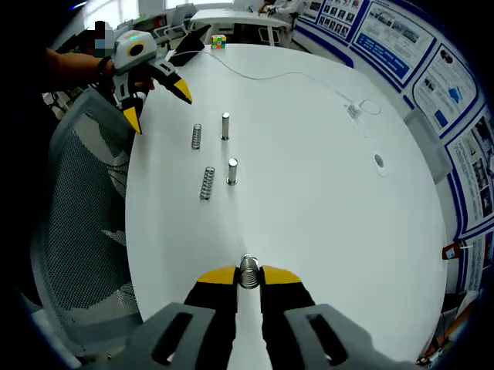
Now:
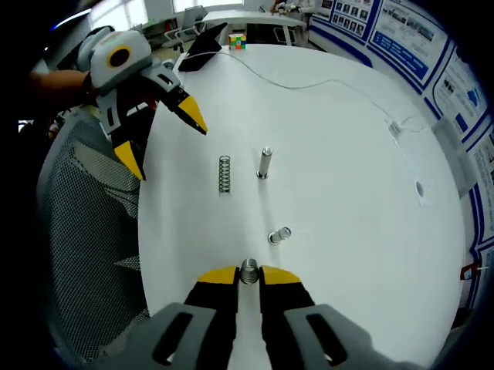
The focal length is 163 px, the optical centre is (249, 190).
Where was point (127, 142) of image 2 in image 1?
[133, 108]
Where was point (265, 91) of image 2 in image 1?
[234, 82]
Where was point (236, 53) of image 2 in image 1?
[216, 52]
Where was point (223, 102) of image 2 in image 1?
[200, 90]
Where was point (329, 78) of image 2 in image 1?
[294, 71]
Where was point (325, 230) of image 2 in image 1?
[275, 176]
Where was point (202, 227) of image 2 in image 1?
[178, 172]
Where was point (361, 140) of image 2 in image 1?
[314, 117]
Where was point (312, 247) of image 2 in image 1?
[263, 188]
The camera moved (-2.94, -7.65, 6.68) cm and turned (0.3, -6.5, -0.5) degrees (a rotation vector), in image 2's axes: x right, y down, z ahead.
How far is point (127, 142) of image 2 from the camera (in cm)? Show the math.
In image 1: (133, 108)
Lens distortion: too large to triangulate
Depth by eye: about 13.4 cm
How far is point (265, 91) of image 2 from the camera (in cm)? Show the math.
In image 1: (234, 82)
Lens distortion: too large to triangulate
Depth by eye: about 30.9 cm
